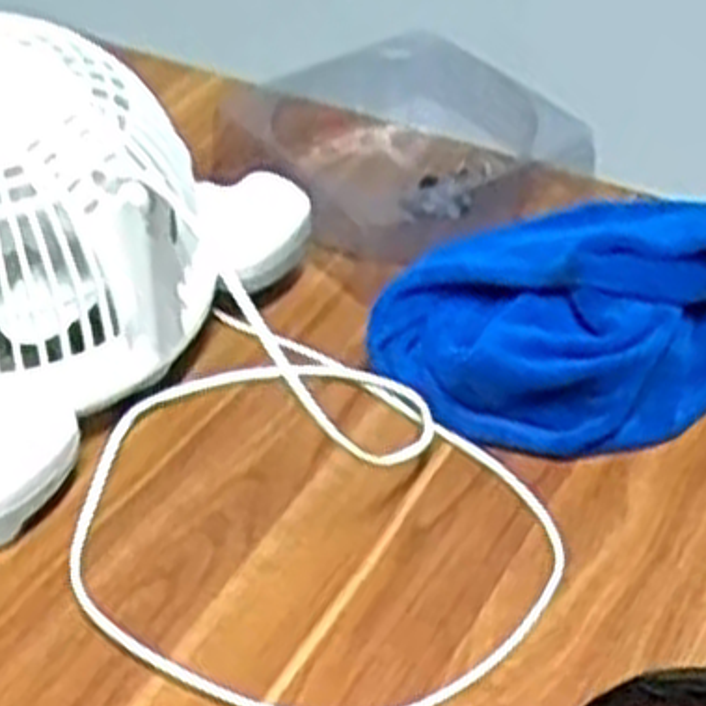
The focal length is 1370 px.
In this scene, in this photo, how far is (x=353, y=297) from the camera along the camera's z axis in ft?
2.474

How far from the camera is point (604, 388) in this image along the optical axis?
25.30 inches

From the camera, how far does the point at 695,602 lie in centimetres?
58.7

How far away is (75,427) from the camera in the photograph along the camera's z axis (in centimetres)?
62.9

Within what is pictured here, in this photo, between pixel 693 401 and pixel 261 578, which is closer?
pixel 261 578

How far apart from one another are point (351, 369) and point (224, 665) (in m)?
0.201

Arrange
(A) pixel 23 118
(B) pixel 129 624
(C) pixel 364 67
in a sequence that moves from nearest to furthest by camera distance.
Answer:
(B) pixel 129 624 < (A) pixel 23 118 < (C) pixel 364 67

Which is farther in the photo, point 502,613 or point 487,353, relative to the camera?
point 487,353

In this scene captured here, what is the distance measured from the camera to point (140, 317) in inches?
25.61

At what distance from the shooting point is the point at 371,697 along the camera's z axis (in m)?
0.544

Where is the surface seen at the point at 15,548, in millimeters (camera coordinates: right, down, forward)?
(-151, 87, 610)

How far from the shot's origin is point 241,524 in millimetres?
621

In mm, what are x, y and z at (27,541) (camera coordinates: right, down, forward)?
(-147, 85, 616)

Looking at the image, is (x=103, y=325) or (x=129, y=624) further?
(x=103, y=325)

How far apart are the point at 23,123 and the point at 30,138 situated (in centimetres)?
1.2

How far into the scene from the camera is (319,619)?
1.876 ft

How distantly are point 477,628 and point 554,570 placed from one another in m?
0.051

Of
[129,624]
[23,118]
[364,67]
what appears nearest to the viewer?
[129,624]

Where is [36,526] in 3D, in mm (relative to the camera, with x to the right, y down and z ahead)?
(-145, 79, 624)

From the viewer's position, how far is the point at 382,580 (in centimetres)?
59.5

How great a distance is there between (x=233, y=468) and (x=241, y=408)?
0.045m

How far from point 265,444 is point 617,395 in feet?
0.560
